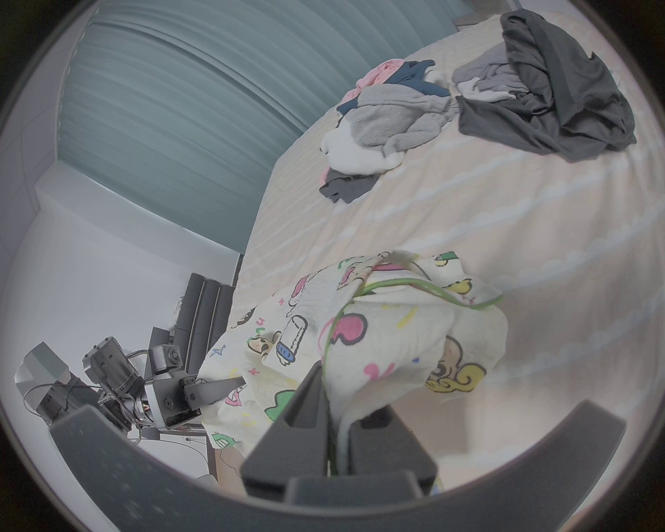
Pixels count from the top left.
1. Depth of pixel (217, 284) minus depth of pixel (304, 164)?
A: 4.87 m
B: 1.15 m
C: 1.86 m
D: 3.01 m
B: 1.15 m
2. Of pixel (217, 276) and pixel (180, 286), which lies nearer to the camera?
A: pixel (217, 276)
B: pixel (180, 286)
B: pixel (180, 286)
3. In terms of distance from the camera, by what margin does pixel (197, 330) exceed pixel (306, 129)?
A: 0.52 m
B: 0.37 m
B: 0.37 m
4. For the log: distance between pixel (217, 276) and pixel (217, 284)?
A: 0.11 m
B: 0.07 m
A: 0.11 m
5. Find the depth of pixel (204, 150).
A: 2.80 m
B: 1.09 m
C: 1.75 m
B: 1.09 m
